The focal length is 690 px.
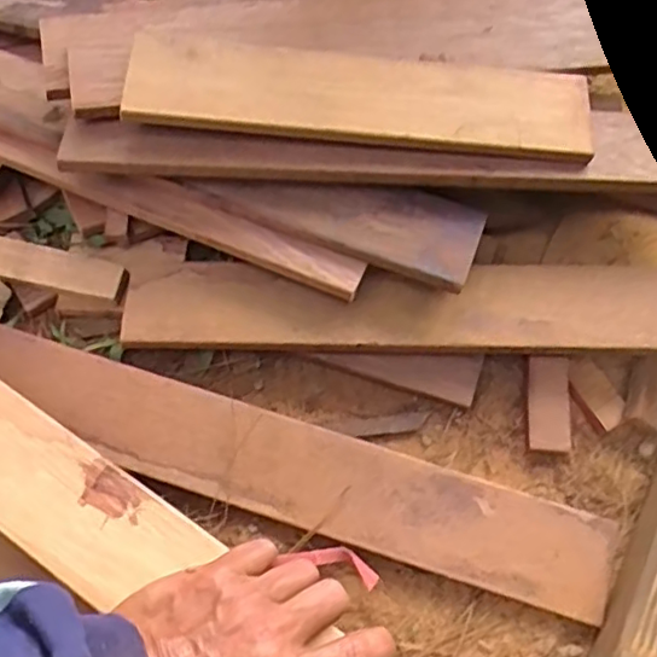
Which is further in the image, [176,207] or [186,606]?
[176,207]

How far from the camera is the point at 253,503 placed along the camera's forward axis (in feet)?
1.440

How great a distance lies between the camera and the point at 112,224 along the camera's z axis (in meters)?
0.489

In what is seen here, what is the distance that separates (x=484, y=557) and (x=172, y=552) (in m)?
0.191

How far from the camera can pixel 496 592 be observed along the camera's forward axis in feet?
1.393

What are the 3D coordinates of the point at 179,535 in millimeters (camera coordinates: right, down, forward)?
(-83, 115, 381)

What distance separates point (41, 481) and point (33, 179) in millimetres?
232

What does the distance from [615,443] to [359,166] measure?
258mm

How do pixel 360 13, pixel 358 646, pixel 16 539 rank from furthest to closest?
pixel 360 13 > pixel 16 539 > pixel 358 646

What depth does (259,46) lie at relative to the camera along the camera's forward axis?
1.568ft

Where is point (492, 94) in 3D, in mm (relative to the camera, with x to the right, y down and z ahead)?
(112, -161, 472)

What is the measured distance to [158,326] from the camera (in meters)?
0.469

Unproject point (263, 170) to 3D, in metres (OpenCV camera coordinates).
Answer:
(-0.044, -0.107, 0.464)

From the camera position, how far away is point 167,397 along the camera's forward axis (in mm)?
460

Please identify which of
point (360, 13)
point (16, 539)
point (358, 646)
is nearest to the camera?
point (358, 646)

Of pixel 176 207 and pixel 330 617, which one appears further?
pixel 176 207

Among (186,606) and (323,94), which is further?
(323,94)

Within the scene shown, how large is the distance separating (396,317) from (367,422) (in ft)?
0.246

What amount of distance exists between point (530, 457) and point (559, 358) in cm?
7.1

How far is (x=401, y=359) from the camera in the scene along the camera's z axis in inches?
18.90

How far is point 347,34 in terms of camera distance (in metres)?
0.501

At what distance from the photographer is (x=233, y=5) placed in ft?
1.734
